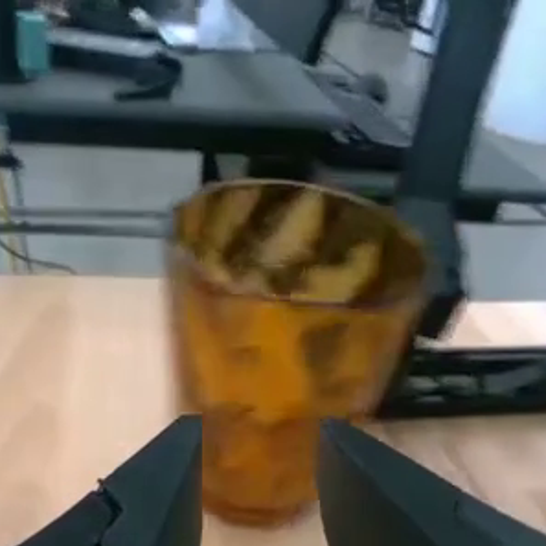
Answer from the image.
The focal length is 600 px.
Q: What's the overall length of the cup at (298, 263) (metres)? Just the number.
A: 0.128
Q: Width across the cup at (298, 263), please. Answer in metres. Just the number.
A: 0.070
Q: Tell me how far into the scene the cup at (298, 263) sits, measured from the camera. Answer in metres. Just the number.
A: 0.229
